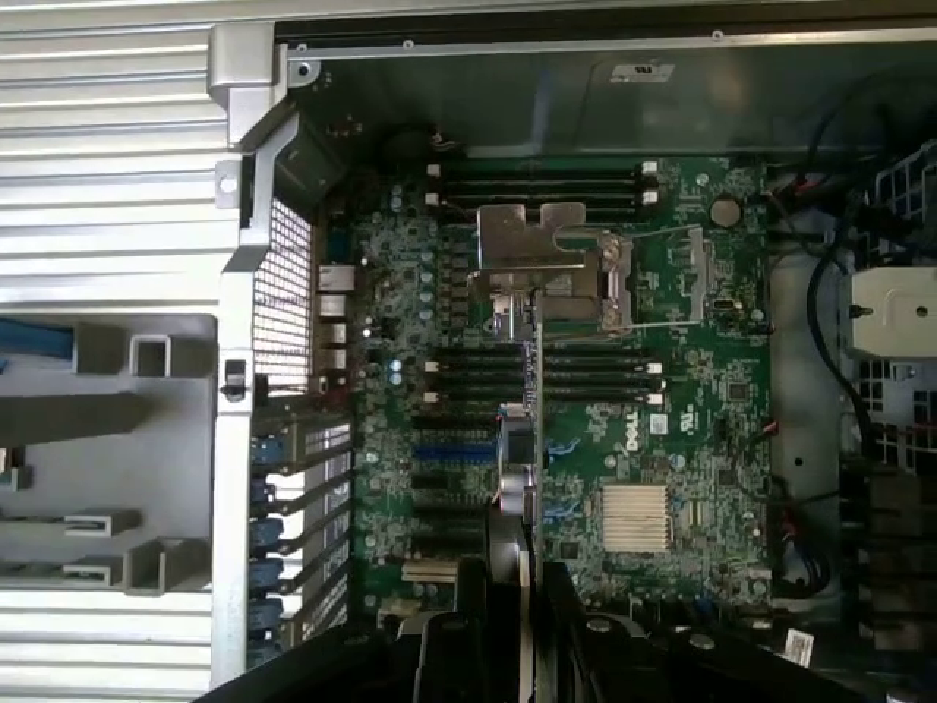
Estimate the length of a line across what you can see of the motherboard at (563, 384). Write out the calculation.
Actual size ~ 28.9 cm
Opposite edges: (350, 391), (768, 378)
Apparent size = sqrt((768 - 350)**2 + (391 - 378)**2) = 418 px
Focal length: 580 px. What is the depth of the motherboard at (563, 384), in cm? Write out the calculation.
Distance = focal length * actual size / apparent size = 580 * 28.9 / 418 = 40.1 cm
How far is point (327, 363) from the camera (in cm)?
39.3
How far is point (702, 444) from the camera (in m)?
0.391
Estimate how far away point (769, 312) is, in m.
0.388
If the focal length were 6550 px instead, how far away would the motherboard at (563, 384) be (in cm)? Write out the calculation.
Distance = focal length * actual size / apparent size = 6550 * 28.9 / 418 = 452.9 cm
